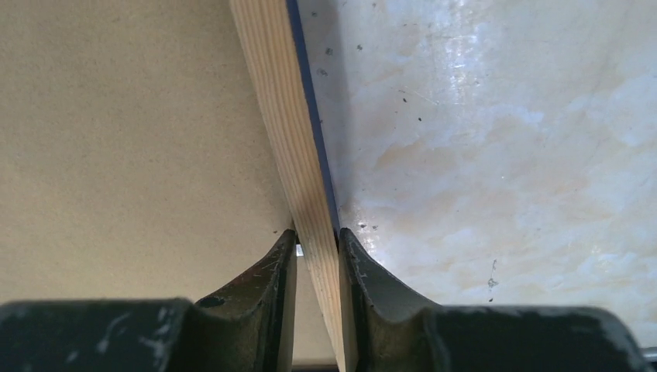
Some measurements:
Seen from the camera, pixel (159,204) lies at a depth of 0.15 m.
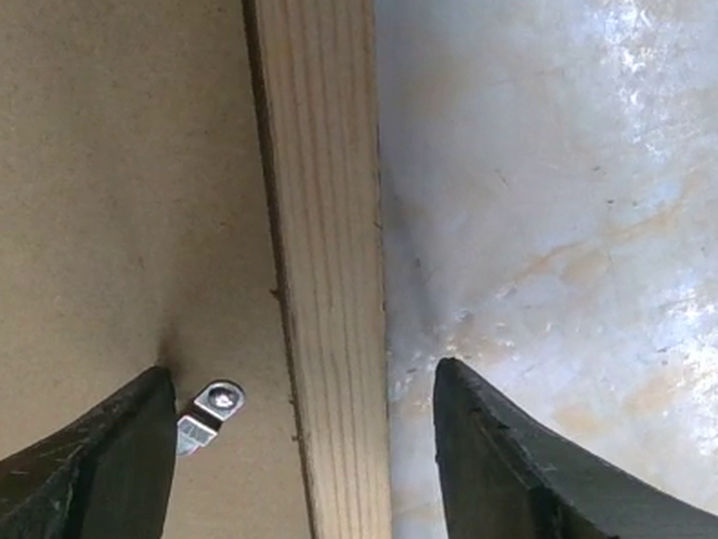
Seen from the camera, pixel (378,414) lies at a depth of 0.16 m.
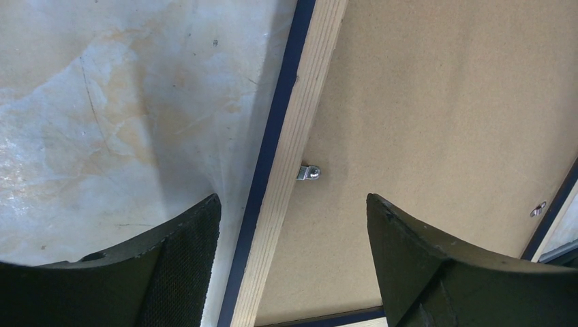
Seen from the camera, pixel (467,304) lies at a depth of 0.06 m.
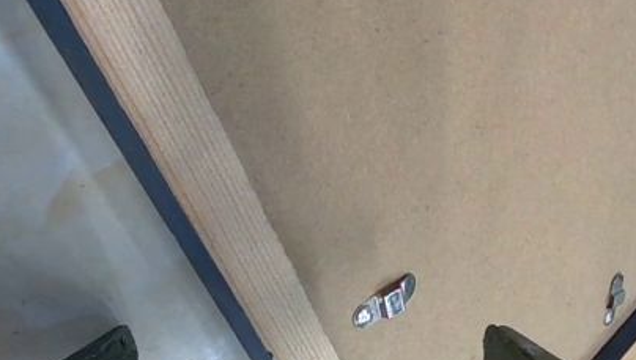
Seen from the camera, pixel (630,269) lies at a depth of 0.29 m.
